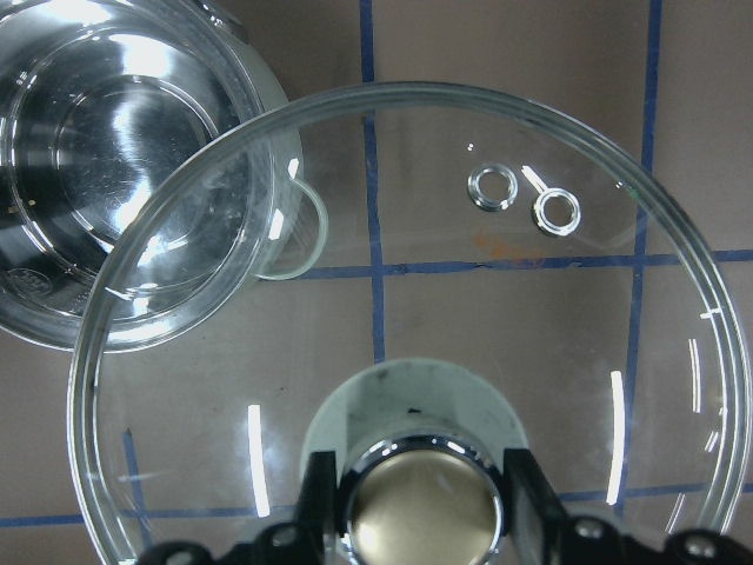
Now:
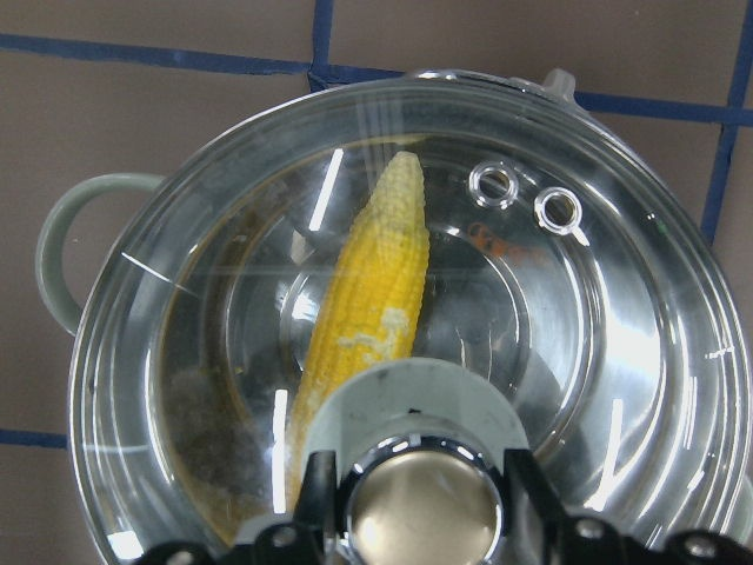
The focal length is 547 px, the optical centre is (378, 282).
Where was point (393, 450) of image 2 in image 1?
moved
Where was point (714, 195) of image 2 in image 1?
[364, 39]
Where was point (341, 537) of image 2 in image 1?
moved
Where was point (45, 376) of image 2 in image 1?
out of view
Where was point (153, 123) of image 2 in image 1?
out of view
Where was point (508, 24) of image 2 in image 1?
out of view
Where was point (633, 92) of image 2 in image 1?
out of view
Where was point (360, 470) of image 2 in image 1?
moved
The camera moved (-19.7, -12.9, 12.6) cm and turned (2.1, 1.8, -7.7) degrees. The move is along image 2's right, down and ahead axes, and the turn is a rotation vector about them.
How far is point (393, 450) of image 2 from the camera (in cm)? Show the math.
In image 1: it moved, so can't triangulate
Depth by eye ~ 14.0 cm
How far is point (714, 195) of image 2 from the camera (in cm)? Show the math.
In image 1: (364, 39)
Lens distortion: small
Corrected for the turn = (364, 39) rotated by (-2.1, -1.8, 7.7) degrees = (378, 62)
Parallax in x = 378 - 714 = -336 px
Pixels from centre = 378 - 378 = 0 px
Depth = (focal length * move right - pixels from centre * move ahead) / parallax = (547 * (-19.7) - 0 * 12.6) / (-336) = (-10775.9 - 0) / (-336) = -10775.9 / (-336) = 32.1 cm
